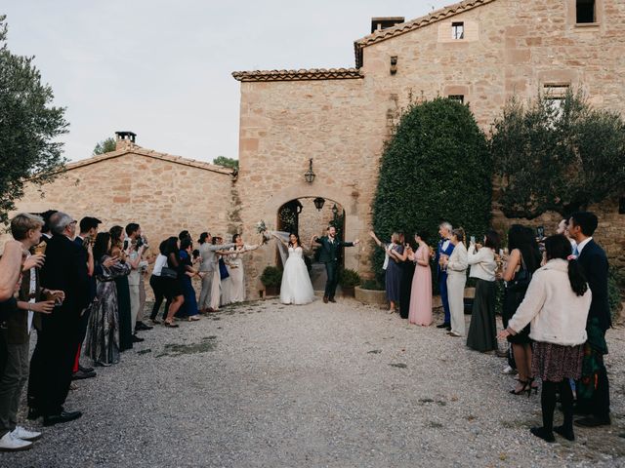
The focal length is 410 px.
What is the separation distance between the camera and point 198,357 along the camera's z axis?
6.00 m

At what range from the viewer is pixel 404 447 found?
347 centimetres

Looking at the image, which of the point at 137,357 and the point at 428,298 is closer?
the point at 137,357

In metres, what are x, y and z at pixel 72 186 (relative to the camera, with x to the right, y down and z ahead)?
(-7.19, -1.42, 12.42)

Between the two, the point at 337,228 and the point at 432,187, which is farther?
the point at 337,228

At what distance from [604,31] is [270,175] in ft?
33.9

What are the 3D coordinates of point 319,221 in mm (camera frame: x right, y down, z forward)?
(478, -796, 27000)

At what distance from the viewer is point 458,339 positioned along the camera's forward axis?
7.04 meters

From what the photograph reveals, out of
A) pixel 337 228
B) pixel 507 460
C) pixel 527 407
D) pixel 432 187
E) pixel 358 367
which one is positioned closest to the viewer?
pixel 507 460

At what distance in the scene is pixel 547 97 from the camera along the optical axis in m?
11.4

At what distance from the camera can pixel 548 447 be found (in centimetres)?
348

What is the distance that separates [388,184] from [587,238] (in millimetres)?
7124

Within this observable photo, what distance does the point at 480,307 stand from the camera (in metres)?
6.31

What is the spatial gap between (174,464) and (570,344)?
132 inches

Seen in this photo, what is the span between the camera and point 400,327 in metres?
8.02

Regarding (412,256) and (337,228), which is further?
(337,228)

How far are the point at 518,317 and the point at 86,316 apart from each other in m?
4.46

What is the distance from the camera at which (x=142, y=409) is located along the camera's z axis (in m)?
4.18

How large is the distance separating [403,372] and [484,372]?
41.7 inches

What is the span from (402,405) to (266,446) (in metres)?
1.60

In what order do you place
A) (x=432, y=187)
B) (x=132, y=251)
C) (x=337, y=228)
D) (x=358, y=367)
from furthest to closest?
(x=337, y=228), (x=432, y=187), (x=132, y=251), (x=358, y=367)

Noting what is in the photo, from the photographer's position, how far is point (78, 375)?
5.15 metres

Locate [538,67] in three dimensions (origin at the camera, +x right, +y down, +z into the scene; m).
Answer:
(6.49, -4.78, 11.88)
